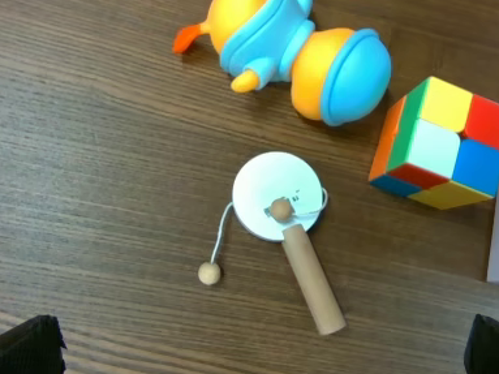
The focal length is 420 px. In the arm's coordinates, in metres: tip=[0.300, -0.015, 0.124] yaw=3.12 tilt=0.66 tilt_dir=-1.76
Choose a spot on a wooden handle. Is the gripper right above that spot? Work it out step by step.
Wooden handle: pixel (322, 302)
Spot straight below the gripper: (231, 298)
Gap right in the image ≈ 0.046 m
Gap up in the image ≈ -0.001 m
Image right, in the arm's axes = (cos(yaw), sin(yaw)) = (cos(3.12), sin(3.12)) = (-1.000, 0.022)
Image up, in the arm's axes = (-sin(yaw), cos(yaw)) = (-0.022, -1.000)
Move = gap right * image right + gap up * image up = 0.046 * (-1.000, 0.022) + (-0.001) * (-0.022, -1.000) = (-0.046, 0.002) m
Target = tip + move = (0.300, -0.015) + (-0.046, 0.002) = (0.254, -0.013) m
Distance to move = sqrt((-0.046)^2 + 0.002^2) = 0.046 m
Lined up (within 0.02 m)? 0.046 >= 0.02, so no
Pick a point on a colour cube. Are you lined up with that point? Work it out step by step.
Colour cube: pixel (438, 162)
Spot straight below the gripper: (231, 298)
Gap right in the image ≈ 0.098 m
Gap up in the image ≈ 0.068 m
Image right, in the arm's axes = (cos(yaw), sin(yaw)) = (cos(3.12), sin(3.12)) = (-1.000, 0.022)
Image up, in the arm's axes = (-sin(yaw), cos(yaw)) = (-0.022, -1.000)
Move = gap right * image right + gap up * image up = 0.098 * (-1.000, 0.022) + 0.068 * (-0.022, -1.000) = (-0.099, -0.066) m
Target = tip + move = (0.300, -0.015) + (-0.099, -0.066) = (0.201, -0.081) m
Distance to move = sqrt((-0.099)^2 + (-0.066)^2) = 0.119 m
Lined up (within 0.02 m)? 0.119 >= 0.02, so no
